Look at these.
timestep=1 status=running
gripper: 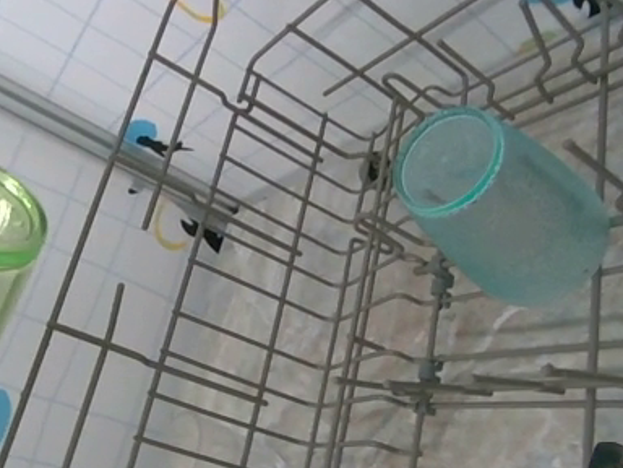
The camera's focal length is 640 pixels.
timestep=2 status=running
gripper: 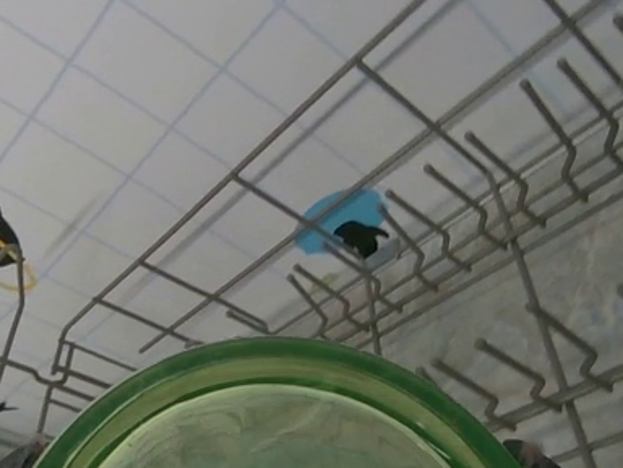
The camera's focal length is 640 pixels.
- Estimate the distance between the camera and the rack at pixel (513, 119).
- Roughly 46.7 centimetres.
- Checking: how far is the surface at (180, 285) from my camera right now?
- Roughly 59.2 centimetres.
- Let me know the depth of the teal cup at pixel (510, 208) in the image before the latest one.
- Roughly 28.4 centimetres.
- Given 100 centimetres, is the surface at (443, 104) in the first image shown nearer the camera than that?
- Yes.
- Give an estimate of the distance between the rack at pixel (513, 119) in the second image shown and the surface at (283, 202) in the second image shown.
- Roughly 18.5 centimetres.
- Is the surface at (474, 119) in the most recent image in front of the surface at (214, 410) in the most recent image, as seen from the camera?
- No.
